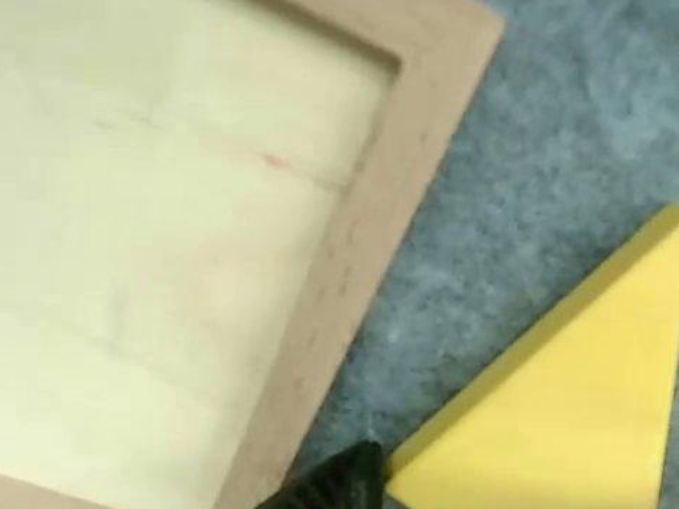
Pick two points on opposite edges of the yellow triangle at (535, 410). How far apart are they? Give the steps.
Actual size: about 3.5 cm
Endpoints: (453, 399), (668, 430)
Apparent size = sqrt((668 - 453)^2 + (430 - 399)^2) = 217 px
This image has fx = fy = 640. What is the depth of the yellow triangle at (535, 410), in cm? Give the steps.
Depth = focal length * actual size / apparent size = 640 * 3.5 / 217 = 10.3 cm
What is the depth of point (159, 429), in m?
0.12
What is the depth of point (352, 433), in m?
0.12
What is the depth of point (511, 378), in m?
0.10
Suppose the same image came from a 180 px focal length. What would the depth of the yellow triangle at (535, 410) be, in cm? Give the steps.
Depth = focal length * actual size / apparent size = 180 * 3.5 / 217 = 2.9 cm
